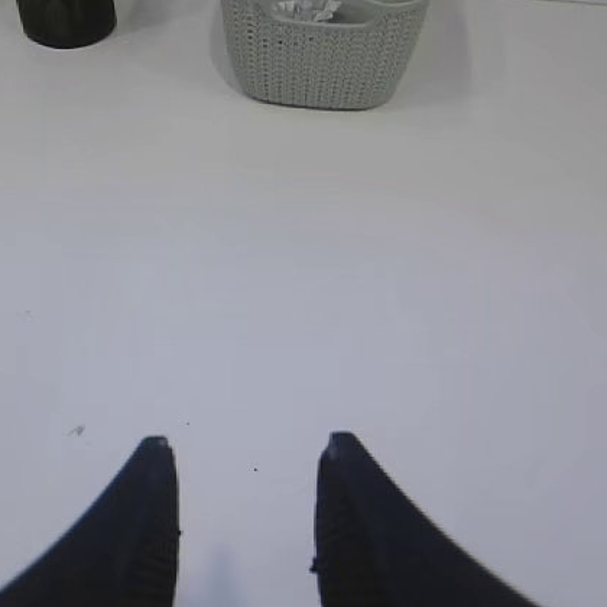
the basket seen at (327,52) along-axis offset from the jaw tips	42 cm
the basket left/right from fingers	right by 7 cm
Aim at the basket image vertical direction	up
